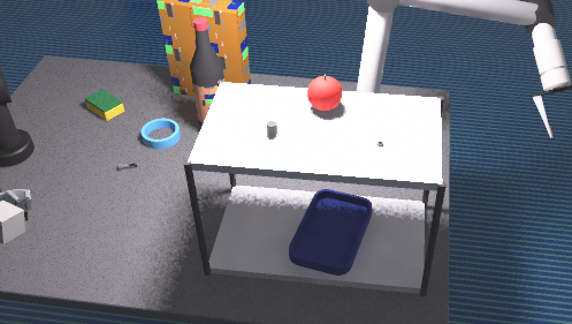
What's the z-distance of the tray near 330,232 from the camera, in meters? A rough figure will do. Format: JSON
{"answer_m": 1.4}
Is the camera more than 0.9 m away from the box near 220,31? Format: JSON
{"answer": true}
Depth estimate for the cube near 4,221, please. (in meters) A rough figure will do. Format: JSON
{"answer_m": 1.1}
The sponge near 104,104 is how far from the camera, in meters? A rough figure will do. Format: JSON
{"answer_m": 1.7}
